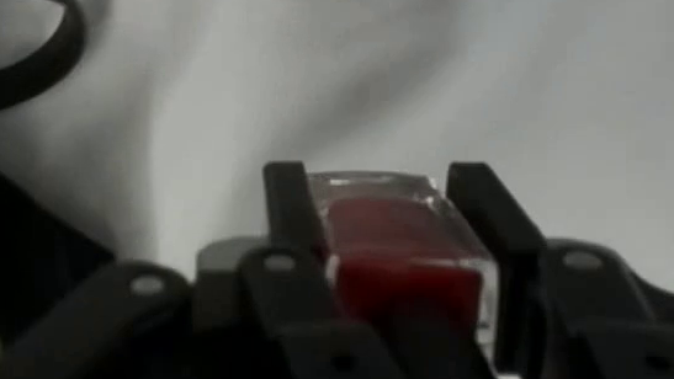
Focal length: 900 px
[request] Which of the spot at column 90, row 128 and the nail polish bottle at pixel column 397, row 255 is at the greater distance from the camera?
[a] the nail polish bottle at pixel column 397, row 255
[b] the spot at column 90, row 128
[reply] [b] the spot at column 90, row 128
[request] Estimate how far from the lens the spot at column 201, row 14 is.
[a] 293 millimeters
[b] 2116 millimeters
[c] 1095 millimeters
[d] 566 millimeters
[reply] [a] 293 millimeters
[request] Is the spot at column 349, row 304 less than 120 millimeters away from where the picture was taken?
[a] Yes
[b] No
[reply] [b] No
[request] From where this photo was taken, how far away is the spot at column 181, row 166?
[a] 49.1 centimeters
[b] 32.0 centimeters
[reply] [b] 32.0 centimeters
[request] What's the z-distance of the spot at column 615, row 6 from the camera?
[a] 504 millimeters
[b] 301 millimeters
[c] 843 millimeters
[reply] [b] 301 millimeters
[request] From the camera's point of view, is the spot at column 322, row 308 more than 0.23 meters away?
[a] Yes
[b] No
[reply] [b] No
